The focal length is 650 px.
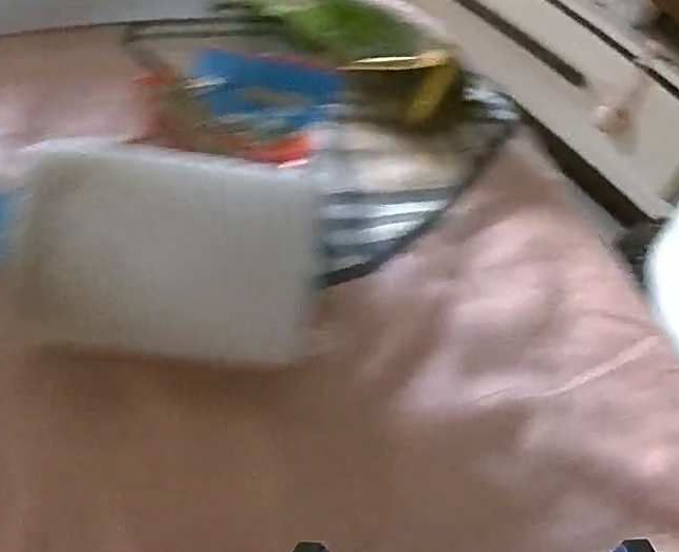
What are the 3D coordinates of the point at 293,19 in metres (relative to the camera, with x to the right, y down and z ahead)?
(-0.024, -0.115, 0.277)

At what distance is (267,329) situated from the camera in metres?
0.163

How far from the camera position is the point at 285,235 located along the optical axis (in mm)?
163

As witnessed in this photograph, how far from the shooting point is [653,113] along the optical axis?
3.244 feet

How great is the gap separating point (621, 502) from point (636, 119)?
99.6 cm

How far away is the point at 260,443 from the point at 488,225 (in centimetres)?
12.6

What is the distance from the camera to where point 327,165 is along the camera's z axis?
0.250 meters

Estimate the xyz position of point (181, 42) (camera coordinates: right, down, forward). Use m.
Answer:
(-0.077, -0.110, 0.288)

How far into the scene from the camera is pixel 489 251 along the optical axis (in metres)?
0.237

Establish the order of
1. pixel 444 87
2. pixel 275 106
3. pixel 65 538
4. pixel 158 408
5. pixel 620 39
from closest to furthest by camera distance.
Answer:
pixel 65 538 → pixel 158 408 → pixel 275 106 → pixel 444 87 → pixel 620 39

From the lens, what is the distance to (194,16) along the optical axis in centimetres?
30.5

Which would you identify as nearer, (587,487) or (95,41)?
(587,487)

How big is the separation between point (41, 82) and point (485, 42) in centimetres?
109.5

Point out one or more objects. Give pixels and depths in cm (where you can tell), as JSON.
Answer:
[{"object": "white plastic bottle", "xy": [161, 257], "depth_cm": 15.4}, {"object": "wire rack", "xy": [393, 193]}, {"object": "white TV cabinet", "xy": [551, 14], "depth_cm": 107.0}]

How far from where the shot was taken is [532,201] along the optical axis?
255mm

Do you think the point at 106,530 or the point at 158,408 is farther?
the point at 158,408

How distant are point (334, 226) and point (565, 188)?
106 millimetres

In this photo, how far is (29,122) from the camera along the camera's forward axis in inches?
9.18
